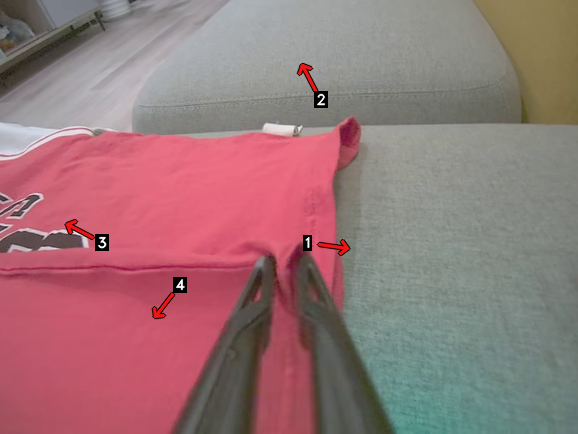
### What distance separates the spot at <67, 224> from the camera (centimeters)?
Around 18.2 cm.

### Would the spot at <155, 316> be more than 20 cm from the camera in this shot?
No.

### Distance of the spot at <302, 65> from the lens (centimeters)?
Around 39.5 cm.

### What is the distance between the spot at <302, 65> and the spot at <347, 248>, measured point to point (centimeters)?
Around 32.2 cm.

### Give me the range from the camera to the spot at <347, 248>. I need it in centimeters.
Around 15.1 cm.

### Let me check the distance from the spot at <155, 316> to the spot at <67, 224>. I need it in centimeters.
Around 10.3 cm.

